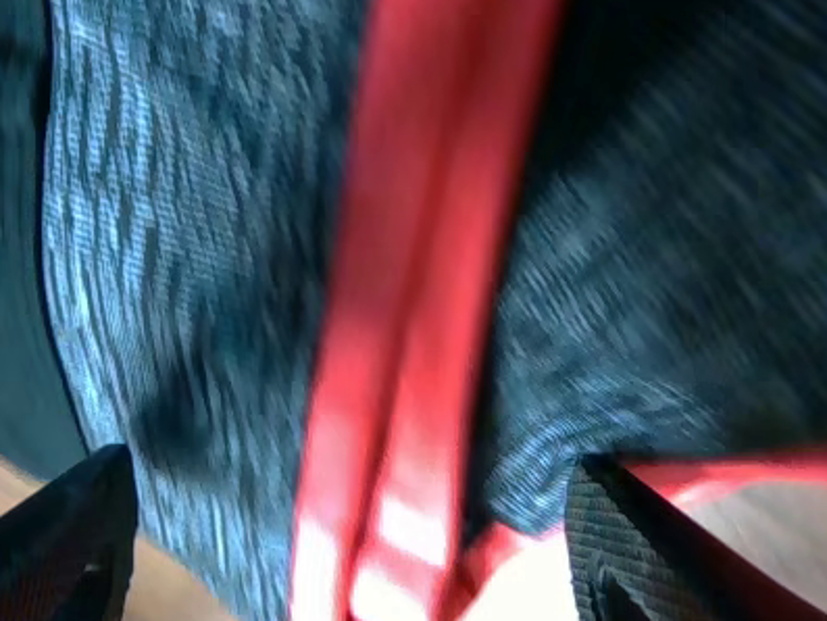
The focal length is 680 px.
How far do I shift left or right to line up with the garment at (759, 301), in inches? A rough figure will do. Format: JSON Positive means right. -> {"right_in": 2}
